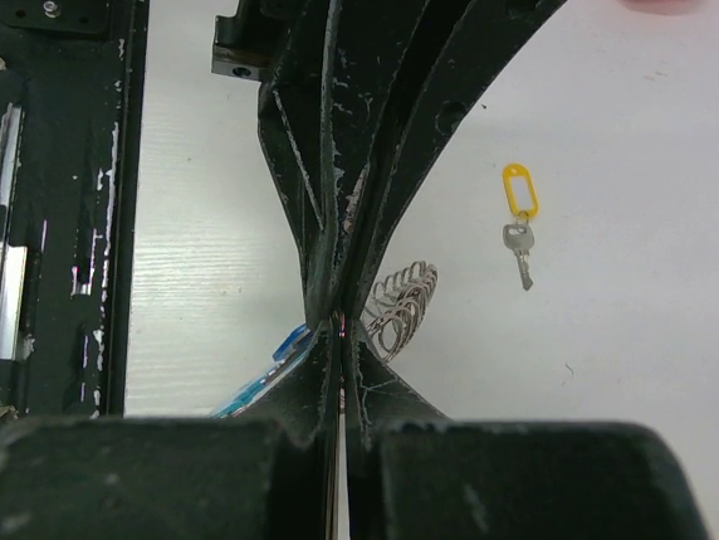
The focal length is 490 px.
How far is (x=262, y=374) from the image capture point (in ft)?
1.025

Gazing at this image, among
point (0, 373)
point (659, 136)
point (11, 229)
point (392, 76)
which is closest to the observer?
point (392, 76)

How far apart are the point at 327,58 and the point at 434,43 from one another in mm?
26

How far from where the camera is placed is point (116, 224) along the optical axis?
1.038 feet

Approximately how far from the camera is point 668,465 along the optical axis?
0.033 metres

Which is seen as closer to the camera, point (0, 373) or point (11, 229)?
point (0, 373)

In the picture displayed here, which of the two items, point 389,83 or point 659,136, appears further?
point 659,136

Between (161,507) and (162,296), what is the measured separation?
0.304 metres

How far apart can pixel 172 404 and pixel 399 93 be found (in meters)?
0.247

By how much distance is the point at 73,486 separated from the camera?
0.031m

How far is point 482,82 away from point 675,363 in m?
0.360

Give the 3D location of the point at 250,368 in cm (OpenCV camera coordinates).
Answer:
(-7.0, 6.3, 31.2)

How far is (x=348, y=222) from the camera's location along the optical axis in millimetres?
141

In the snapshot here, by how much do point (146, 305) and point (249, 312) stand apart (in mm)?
65

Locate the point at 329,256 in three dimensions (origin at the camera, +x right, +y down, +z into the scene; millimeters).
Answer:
(-9, -4, 147)

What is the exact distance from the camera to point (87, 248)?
1.009 feet

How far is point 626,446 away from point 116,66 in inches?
15.72

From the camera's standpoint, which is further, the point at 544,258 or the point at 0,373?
the point at 544,258

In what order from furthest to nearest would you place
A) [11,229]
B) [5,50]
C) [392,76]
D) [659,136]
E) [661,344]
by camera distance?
1. [659,136]
2. [661,344]
3. [5,50]
4. [11,229]
5. [392,76]

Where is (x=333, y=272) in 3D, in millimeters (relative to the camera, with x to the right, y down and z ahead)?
(-8, 1, 149)

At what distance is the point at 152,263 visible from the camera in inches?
12.44

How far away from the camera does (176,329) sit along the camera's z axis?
30.8 centimetres

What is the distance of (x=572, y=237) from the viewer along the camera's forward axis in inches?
15.56
